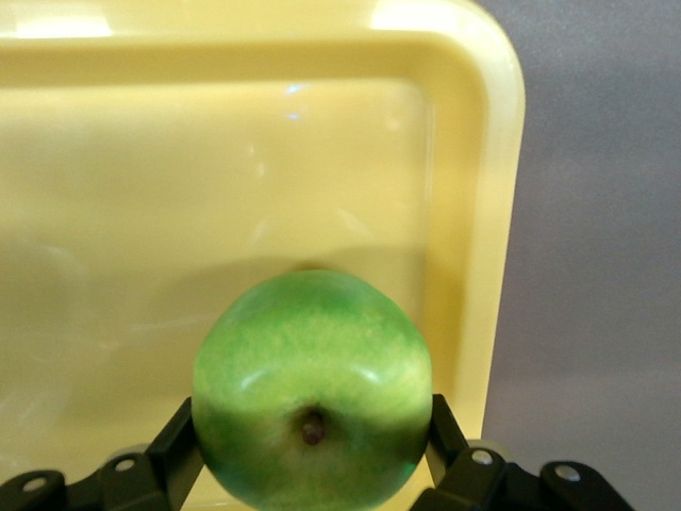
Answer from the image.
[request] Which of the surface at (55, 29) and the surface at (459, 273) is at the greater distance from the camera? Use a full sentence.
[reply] When the surface at (55, 29) and the surface at (459, 273) are compared by camera distance, the farther is the surface at (459, 273).
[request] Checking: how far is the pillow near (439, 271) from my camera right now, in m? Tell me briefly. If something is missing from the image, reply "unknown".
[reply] unknown
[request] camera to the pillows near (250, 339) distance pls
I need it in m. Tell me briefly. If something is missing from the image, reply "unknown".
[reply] unknown
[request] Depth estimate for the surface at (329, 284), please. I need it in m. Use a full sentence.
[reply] The estimated depth of the surface at (329, 284) from the camera is 0.135 metres.
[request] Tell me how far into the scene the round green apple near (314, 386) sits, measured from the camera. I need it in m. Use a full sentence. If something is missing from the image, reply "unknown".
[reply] The estimated depth of the round green apple near (314, 386) from the camera is 0.117 metres.
